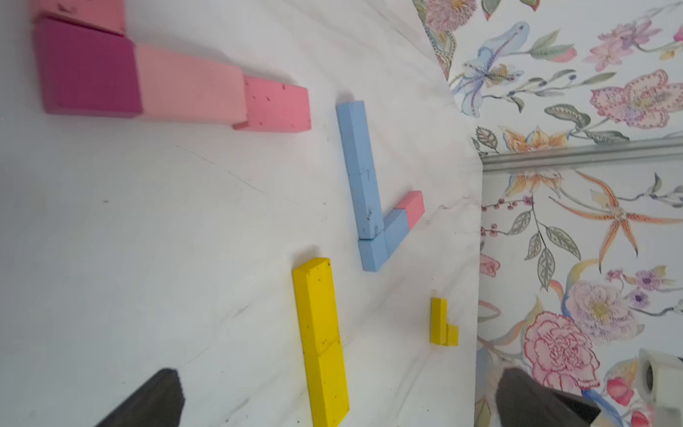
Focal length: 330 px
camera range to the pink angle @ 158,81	14.9 cm
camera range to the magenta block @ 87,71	12.7 cm
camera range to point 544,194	82.0 cm
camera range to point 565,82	63.2 cm
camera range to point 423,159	47.9 cm
